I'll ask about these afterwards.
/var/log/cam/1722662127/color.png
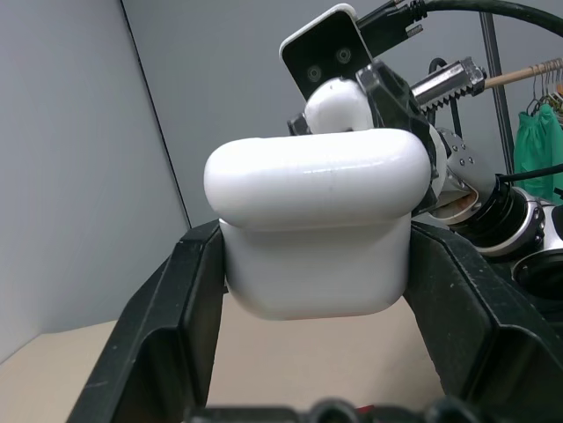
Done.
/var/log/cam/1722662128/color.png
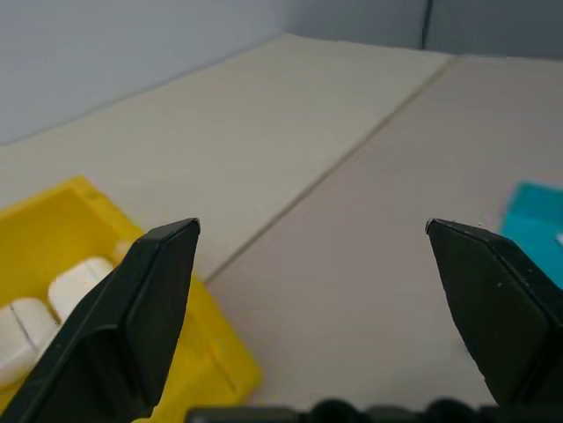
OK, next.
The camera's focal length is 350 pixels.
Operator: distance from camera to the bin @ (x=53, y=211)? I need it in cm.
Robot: 21.5 centimeters
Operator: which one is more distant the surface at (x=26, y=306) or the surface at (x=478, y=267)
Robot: the surface at (x=26, y=306)
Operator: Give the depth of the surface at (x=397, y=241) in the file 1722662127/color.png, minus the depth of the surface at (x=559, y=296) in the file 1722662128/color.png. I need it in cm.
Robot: 2.1 centimeters
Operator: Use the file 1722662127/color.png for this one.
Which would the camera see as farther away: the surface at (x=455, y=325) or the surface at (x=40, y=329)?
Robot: the surface at (x=40, y=329)
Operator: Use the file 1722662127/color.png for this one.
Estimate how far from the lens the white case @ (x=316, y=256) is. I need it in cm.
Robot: 8.6 centimeters
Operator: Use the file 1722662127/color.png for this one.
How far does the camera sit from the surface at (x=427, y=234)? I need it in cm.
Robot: 8.1 centimeters
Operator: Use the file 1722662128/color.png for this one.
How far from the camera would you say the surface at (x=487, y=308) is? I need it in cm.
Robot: 7.5 centimeters
